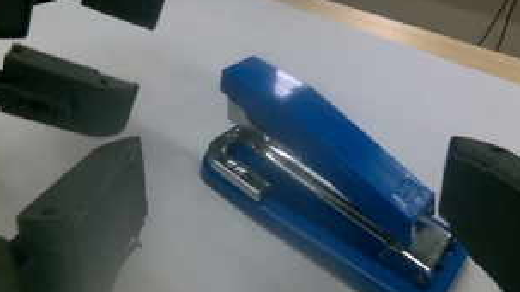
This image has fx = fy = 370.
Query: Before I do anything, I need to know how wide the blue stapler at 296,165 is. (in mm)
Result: ~60 millimeters
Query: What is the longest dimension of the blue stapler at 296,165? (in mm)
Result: ~126 millimeters
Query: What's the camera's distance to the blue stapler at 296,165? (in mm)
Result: ~177 millimeters
